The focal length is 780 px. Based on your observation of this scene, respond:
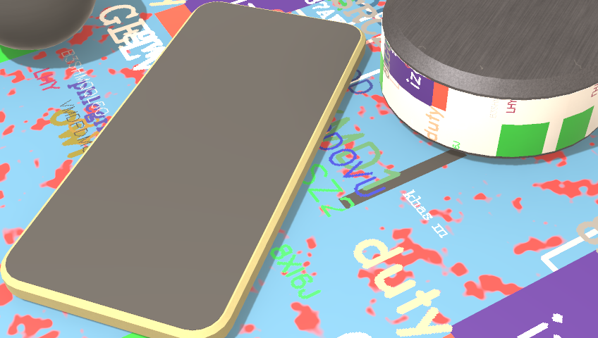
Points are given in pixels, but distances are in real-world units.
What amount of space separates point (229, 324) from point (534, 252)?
0.096m

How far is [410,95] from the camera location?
26.8 centimetres

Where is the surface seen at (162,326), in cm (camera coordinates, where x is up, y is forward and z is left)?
(-4.4, 22.0, 3.8)

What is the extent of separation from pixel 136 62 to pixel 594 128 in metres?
0.177

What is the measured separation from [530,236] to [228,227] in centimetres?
9.5

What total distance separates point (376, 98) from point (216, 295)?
0.109 metres

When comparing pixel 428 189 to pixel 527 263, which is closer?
pixel 527 263

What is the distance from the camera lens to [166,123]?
279mm

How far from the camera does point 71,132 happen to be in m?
0.290

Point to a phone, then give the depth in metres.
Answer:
(190, 175), 0.260 metres

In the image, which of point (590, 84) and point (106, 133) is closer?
point (590, 84)

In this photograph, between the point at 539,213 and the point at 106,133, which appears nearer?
the point at 539,213

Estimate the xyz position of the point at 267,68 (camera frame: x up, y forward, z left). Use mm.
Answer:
(38, 299, 12)

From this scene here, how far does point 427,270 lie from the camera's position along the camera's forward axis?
9.42 inches

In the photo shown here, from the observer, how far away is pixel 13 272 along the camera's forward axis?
0.770 ft

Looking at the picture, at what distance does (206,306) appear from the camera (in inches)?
8.79

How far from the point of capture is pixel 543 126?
0.256 metres

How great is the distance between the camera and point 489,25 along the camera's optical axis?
267 millimetres
